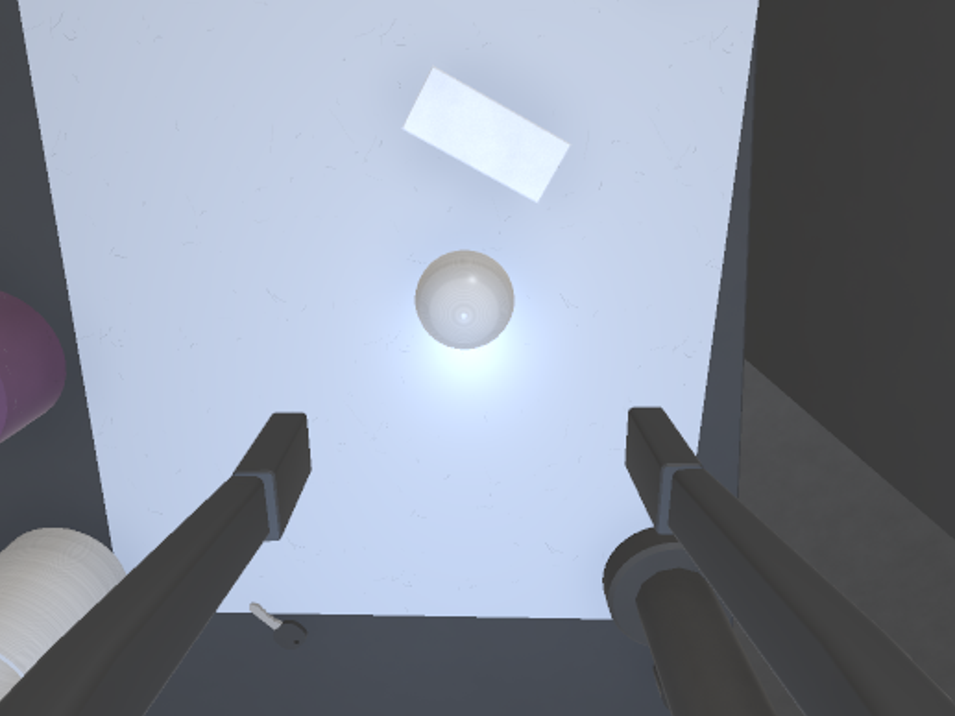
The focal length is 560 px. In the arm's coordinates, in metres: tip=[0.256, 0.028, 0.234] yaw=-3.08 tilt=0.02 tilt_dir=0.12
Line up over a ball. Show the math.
Ball: pixel (464, 299)
Spot straight below the gripper: (471, 299)
Gap right in the image: about -0.003 m
Gap up in the image: about 0.000 m
Image right, in the arm's axes = (cos(yaw), sin(yaw)) = (cos(-3.08), sin(-3.08)) = (-0.998, -0.062)
Image up, in the arm's axes = (-sin(yaw), cos(yaw)) = (0.062, -0.998)
Move = gap right * image right + gap up * image up = -0.003 * (-0.998, -0.062) + 0.000 * (0.062, -0.998) = (0.003, 0.000) m
Goal = tip + move = (0.256, 0.028) + (0.003, 0.000) = (0.259, 0.028) m
Length of the move = sqrt(0.003^2 + 0.000^2) = 0.003 m
Already lined up (within 0.02 m)? 0.003 < 0.02, so yes
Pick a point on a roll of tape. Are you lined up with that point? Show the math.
Roll of tape: pixel (2, 357)
Spot straight below the gripper: (471, 299)
Gap right in the image: about -0.268 m
Gap up in the image: about -0.037 m
Image right, in the arm's axes = (cos(yaw), sin(yaw)) = (cos(-3.08), sin(-3.08)) = (-0.998, -0.062)
Image up, in the arm's axes = (-sin(yaw), cos(yaw)) = (0.062, -0.998)
Move = gap right * image right + gap up * image up = -0.268 * (-0.998, -0.062) + (-0.037) * (0.062, -0.998) = (0.265, 0.054) m
Goal = tip + move = (0.256, 0.028) + (0.265, 0.054) = (0.521, 0.082) m
Length of the move = sqrt(0.265^2 + 0.054^2) = 0.270 m
Lined up (within 0.02 m)? 0.270 >= 0.02, so no
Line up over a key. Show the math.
Key: pixel (283, 630)
Spot straight below the gripper: (471, 299)
Gap right in the image: about -0.142 m
Gap up in the image: about -0.270 m
Image right, in the arm's axes = (cos(yaw), sin(yaw)) = (cos(-3.08), sin(-3.08)) = (-0.998, -0.062)
Image up, in the arm's axes = (-sin(yaw), cos(yaw)) = (0.062, -0.998)
Move = gap right * image right + gap up * image up = -0.142 * (-0.998, -0.062) + (-0.270) * (0.062, -0.998) = (0.125, 0.278) m
Goal = tip + move = (0.256, 0.028) + (0.125, 0.278) = (0.381, 0.306) m
Length of the move = sqrt(0.125^2 + 0.278^2) = 0.305 m
Already lined up (within 0.02 m)? 0.305 >= 0.02, so no
